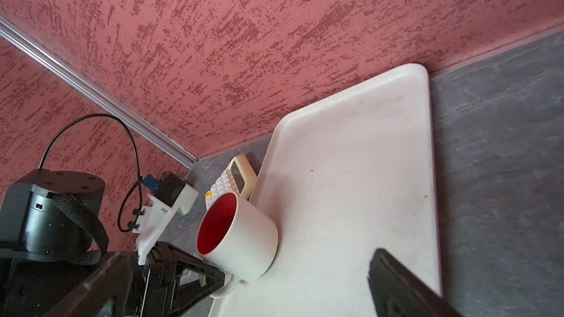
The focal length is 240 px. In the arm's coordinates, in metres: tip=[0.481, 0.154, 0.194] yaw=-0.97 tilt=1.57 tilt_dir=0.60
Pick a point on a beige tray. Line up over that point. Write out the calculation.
Beige tray: pixel (354, 179)
Where the gripper would land: below the picture
Gap right in the picture ≈ 0.019 m
Gap up in the picture ≈ 0.173 m
Picture right, in the arm's axes = (cos(yaw), sin(yaw)) = (cos(-0.97), sin(-0.97)) = (0.565, -0.825)
Picture up, in the arm's axes = (-sin(yaw), cos(yaw)) = (0.825, 0.565)
Move = gap right * picture right + gap up * picture up = 0.019 * (0.565, -0.825) + 0.173 * (0.825, 0.565) = (0.153, 0.082) m
Target = tip + move = (0.481, 0.154) + (0.153, 0.082) = (0.634, 0.236) m
Length of the move = sqrt(0.153^2 + 0.082^2) = 0.174 m
Lined up before the move (within 0.02 m)? 0.174 >= 0.02, so no
